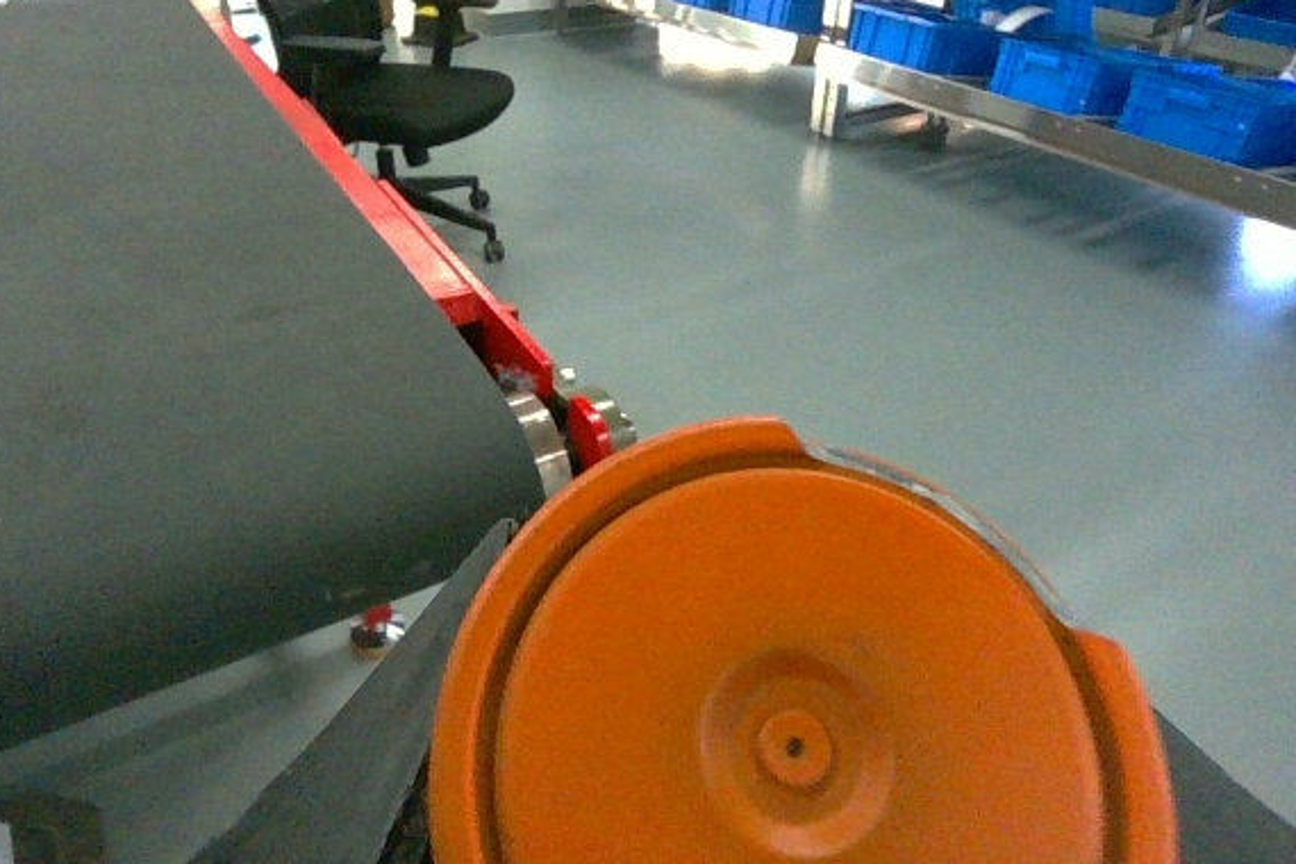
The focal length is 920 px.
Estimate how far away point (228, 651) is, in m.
0.43
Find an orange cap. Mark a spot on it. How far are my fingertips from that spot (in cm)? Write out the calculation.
Where the fingertips would meet: at (702, 546), depth: about 10.1 cm
Orange cap: at (749, 649), depth: about 6.6 cm
Ahead = object depth - fingertip depth = 6.6 - 10.1 = -3.5 cm
Right of the fingertips: about 0.0 cm
Down from the fingertips: about 0.0 cm
Distance = sqrt(ahead^2 + right^2 + down^2) = sqrt((-3.5)^2 + 0.0^2 + 0.0^2) = 3.5 cm
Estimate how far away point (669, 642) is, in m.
0.07
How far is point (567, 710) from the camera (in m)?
0.07
